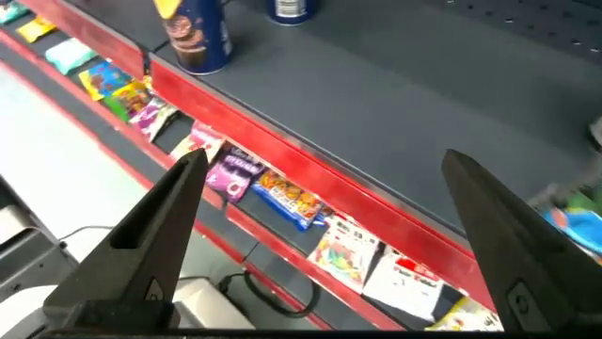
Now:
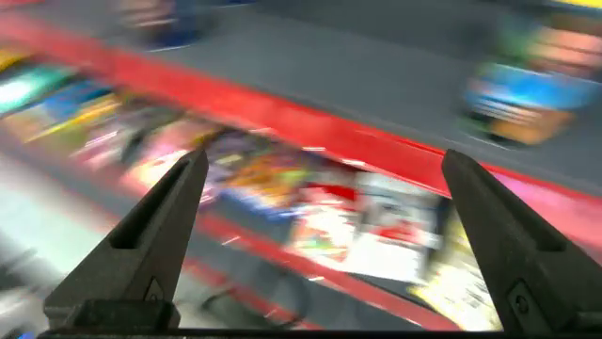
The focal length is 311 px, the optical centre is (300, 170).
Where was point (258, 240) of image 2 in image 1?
[276, 244]
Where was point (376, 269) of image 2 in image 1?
[389, 298]
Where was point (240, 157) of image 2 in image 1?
hidden
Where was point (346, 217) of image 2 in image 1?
[368, 239]
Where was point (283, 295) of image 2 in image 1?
[295, 287]
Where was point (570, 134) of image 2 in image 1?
out of view
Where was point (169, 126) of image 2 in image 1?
hidden
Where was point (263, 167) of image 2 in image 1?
hidden
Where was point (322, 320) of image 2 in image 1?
[328, 317]
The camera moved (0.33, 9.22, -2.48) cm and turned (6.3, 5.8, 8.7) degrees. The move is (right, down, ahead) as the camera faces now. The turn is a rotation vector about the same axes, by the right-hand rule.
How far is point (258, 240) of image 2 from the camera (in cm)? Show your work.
Same point in image 1: (276, 244)
Lens distortion: small
Corrected for the turn = (276, 244) rotated by (-6.3, -5.8, -8.7) degrees = (257, 288)
Disparity in y = 288 − 240 = 48 px
Pixels from centre = 288 − 170 = 118 px
Depth = (focal length × move down − pixels from centre × move ahead) / disparity = (311 × 9.22 − 118 × (-2.48)) / 48 = (2867.42 − (-292.64)) / 48 = 3160.06 / 48 = 65.8 cm
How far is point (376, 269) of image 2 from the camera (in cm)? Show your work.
Same point in image 1: (389, 298)
Lens distortion: small
Corrected for the turn = (389, 298) rotated by (-6.3, -5.8, -8.7) degrees = (381, 322)
Disparity in y = 322 − 269 = 53 px
Pixels from centre = 322 − 170 = 152 px
Depth = (focal length × move down − pixels from centre × move ahead) / disparity = (311 × 9.22 − 152 × (-2.48)) / 53 = (2867.42 − (-376.96)) / 53 = 3244.38 / 53 = 61.2 cm
